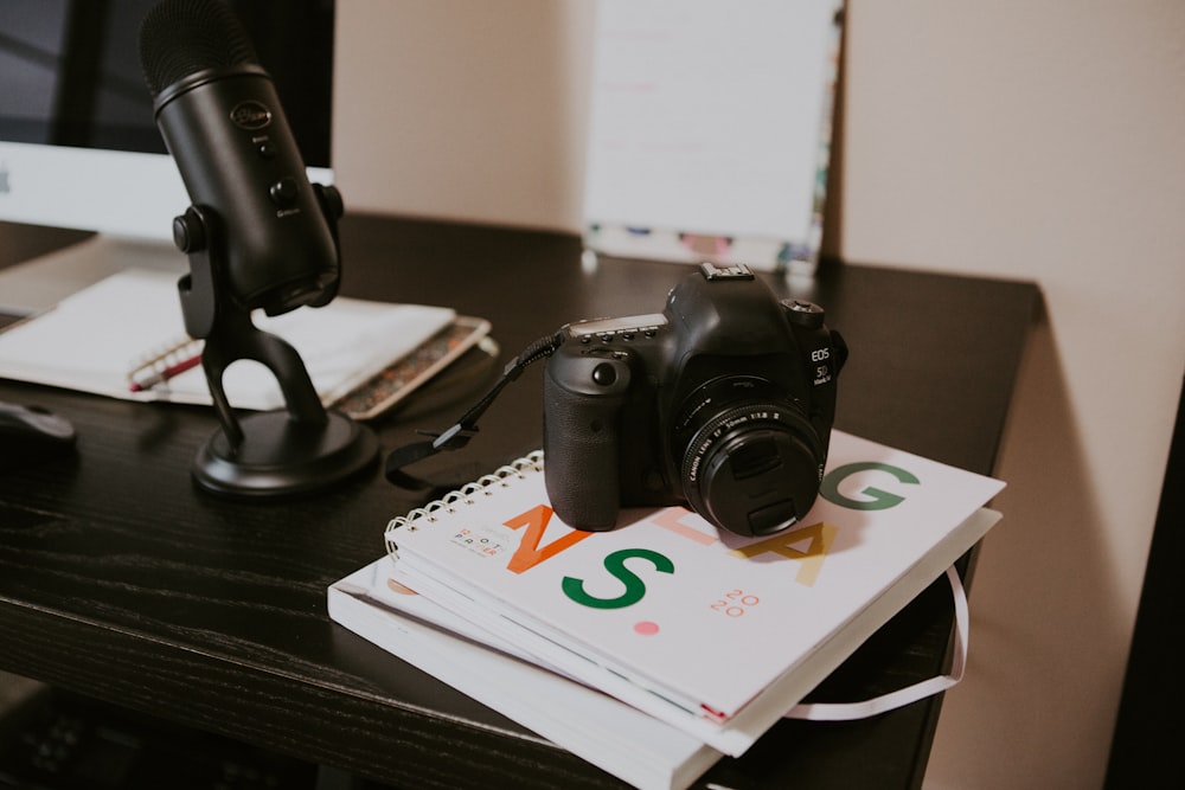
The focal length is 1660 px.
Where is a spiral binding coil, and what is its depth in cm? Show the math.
Location: (462, 496)
Endpoints: (383, 538), (542, 455)
Size in pixels = √((542 - 383)² + (538 - 455)²) = 179 px
Physical size ≈ 9.2 cm
Distance = focal length · physical size / size in pixels = 1660 · 9.2 / 179 = 85.3 cm
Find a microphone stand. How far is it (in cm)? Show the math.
Location: (232, 339)
Endpoints: (199, 206), (299, 493)
Size in pixels = √((299 - 199)² + (493 - 206)²) = 304 px
Physical size ≈ 16.5 cm
Distance = focal length · physical size / size in pixels = 1660 · 16.5 / 304 = 90.1 cm
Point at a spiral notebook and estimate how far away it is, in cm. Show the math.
Location: (695, 583)
Endpoints: (401, 583), (998, 516)
Size in pixels = √((998 - 401)² + (583 - 516)²) = 601 px
Physical size ≈ 27.4 cm
Distance = focal length · physical size / size in pixels = 1660 · 27.4 / 601 = 75.7 cm
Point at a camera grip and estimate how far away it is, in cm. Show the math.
Location: (583, 436)
Endpoints: (583, 353), (583, 528)
Size in pixels = 528 - 353 = 175 px
Physical size ≈ 8.4 cm
Distance = focal length · physical size / size in pixels = 1660 · 8.4 / 175 = 79.7 cm
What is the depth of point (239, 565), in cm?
82.7
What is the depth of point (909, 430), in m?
0.969
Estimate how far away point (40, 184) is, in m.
1.108
